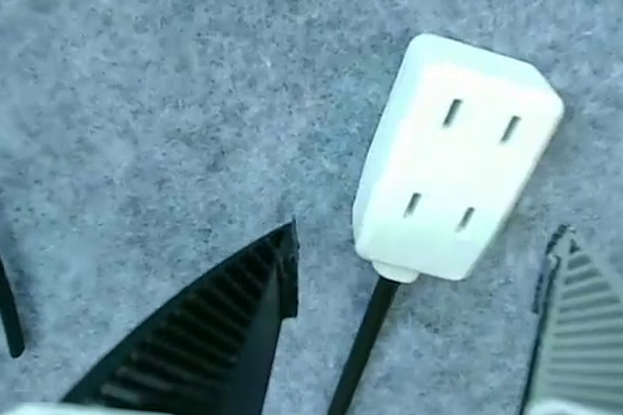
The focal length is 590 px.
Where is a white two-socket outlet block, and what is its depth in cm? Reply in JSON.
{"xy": [471, 115], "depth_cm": 11.1}
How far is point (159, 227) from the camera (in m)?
0.149
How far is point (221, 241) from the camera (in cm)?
15.1
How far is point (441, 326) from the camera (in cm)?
16.1
